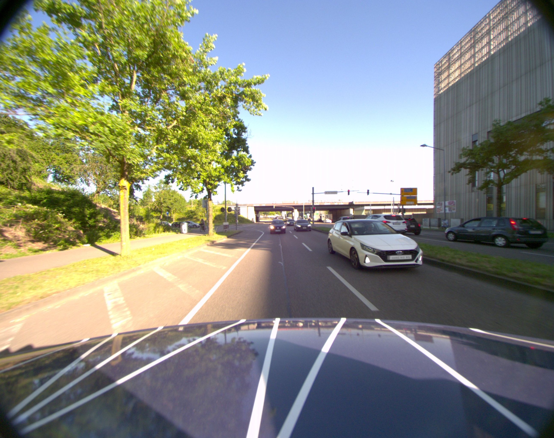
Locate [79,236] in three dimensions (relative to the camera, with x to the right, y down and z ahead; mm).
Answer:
(-12547, 932, 12273)

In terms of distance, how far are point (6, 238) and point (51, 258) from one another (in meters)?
3.54

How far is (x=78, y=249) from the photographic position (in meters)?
10.4

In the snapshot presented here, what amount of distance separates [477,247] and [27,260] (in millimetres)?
20462

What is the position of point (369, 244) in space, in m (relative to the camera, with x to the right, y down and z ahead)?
(2.90, 0.75, 6.15)

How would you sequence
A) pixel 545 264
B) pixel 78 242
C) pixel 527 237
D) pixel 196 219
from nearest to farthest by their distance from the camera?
1. pixel 545 264
2. pixel 527 237
3. pixel 78 242
4. pixel 196 219

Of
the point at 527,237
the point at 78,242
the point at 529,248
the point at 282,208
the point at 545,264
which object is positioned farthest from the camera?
the point at 282,208

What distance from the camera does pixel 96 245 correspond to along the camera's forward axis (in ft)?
38.6

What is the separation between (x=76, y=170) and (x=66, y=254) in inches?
615

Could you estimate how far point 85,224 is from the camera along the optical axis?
13.4 m

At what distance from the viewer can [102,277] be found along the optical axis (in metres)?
5.68

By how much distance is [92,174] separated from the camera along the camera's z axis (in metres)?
19.1

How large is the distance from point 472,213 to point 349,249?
3182 centimetres

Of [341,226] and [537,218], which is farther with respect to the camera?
[537,218]

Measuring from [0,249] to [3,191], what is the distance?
578 centimetres

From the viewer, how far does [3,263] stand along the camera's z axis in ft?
24.6

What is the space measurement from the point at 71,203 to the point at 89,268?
9384 millimetres

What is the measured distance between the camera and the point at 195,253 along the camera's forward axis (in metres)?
10.5

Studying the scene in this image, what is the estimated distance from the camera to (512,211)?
22.2m

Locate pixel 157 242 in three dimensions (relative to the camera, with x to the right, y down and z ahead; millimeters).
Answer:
(-8603, 1507, 13884)

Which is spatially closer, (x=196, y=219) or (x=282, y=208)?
(x=196, y=219)

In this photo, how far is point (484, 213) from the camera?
25.2 meters

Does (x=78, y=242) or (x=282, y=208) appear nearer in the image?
(x=78, y=242)
